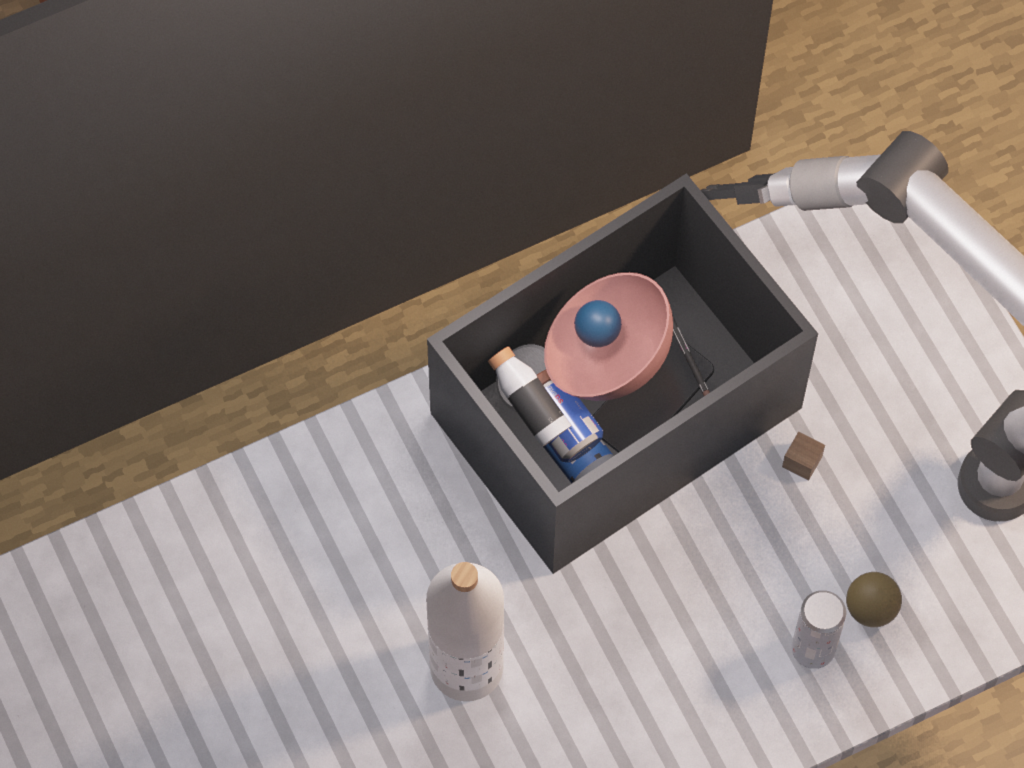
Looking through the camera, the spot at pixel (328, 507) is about 3.9 m away.
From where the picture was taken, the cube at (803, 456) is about 3.9 m away.
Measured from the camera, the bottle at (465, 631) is 3.6 m away.
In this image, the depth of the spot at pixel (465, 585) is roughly 3.5 m.
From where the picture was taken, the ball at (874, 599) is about 3.8 m away.
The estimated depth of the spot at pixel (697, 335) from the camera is 4.0 m.
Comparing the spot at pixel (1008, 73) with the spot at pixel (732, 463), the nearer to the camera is the spot at pixel (732, 463).
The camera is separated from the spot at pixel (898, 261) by 4.0 m.
